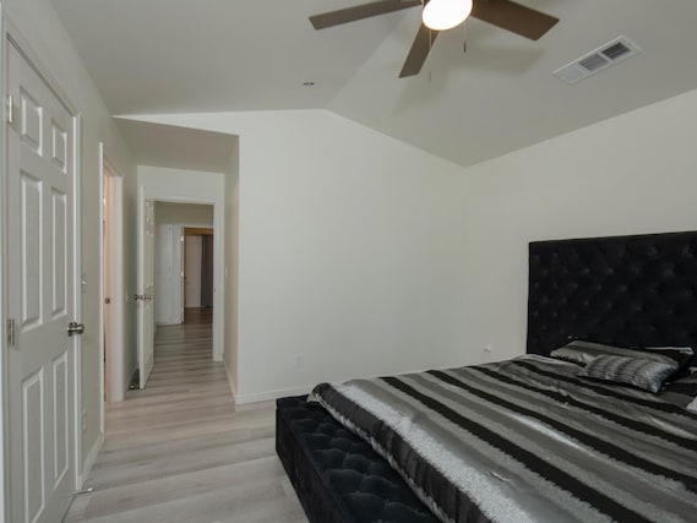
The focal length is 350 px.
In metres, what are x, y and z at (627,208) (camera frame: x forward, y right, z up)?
(2.62, 2.04, 0.38)

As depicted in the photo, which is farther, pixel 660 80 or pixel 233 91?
pixel 233 91

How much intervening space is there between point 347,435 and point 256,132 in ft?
8.77

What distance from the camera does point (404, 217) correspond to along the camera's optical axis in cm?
389

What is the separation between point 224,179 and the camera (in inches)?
179

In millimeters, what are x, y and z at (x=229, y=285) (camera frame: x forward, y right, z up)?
(3942, -1330, -274)

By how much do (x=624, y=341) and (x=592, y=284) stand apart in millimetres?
447

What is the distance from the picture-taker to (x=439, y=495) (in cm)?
125

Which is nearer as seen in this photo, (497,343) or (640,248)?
(640,248)

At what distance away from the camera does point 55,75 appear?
5.55 feet

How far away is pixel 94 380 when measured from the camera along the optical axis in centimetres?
237

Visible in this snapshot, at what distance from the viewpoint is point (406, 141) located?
151 inches

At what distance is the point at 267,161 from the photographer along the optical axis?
10.9ft

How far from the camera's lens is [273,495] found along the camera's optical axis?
78.1 inches

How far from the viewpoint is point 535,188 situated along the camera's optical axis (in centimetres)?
330

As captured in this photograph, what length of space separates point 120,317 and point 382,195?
2.82m

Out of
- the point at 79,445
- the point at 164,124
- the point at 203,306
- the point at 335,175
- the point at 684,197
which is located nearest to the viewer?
the point at 79,445

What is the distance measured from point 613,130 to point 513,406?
222 cm

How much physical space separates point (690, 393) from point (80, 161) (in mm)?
3582

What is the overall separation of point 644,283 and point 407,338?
2132mm

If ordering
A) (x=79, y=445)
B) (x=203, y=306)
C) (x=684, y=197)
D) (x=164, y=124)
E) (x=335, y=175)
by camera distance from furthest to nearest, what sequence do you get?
(x=203, y=306)
(x=335, y=175)
(x=164, y=124)
(x=684, y=197)
(x=79, y=445)

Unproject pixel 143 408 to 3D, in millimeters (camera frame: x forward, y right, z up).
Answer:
(3091, -1802, -1294)

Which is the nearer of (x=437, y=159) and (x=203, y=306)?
(x=437, y=159)
